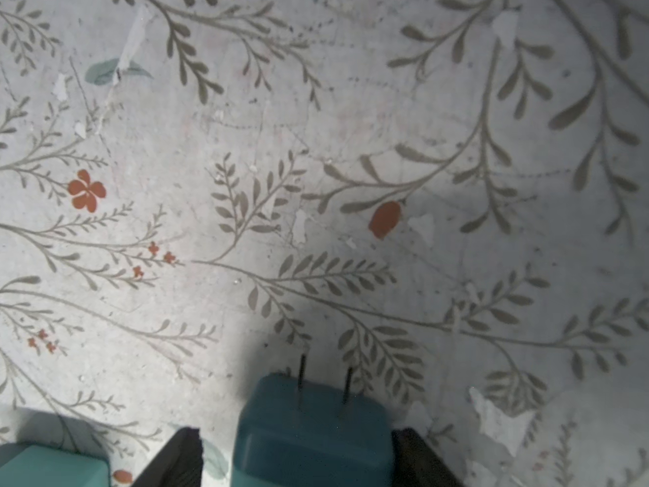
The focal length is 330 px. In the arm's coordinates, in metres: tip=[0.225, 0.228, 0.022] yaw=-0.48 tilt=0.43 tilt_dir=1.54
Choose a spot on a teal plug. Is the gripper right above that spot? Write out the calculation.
Teal plug: at (311, 474)
Where the gripper would land: (303, 446)
Offset right in the image ≈ 0.004 m
Offset up in the image ≈ 0.001 m
Image right, in the arm's axes = (cos(yaw), sin(yaw)) = (cos(-0.48), sin(-0.48)) = (0.887, -0.462)
Image up, in the arm's axes = (-sin(yaw), cos(yaw)) = (0.462, 0.887)
Move = offset right × image right + offset up × image up = 0.004 × (0.887, -0.462) + 0.001 × (0.462, 0.887) = (0.004, -0.001) m
Target = tip + move = (0.225, 0.228) + (0.004, -0.001) = (0.229, 0.227) m
Length of the move = √(0.004² + (-0.001)²) = 0.004 m
Lined up (within 0.02 m)? 0.004 < 0.02, so yes
